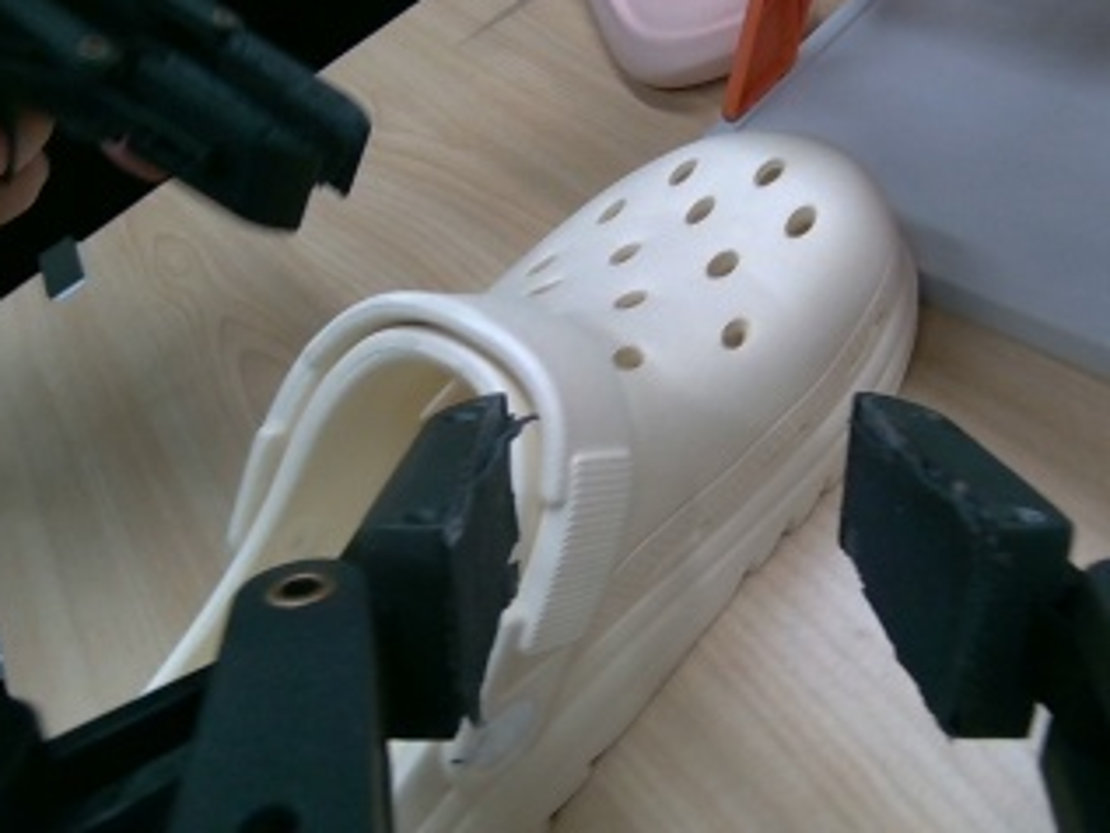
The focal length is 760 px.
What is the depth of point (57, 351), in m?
0.358
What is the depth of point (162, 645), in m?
0.247
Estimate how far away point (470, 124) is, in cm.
36.3
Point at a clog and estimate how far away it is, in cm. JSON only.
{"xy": [695, 320], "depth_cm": 17.1}
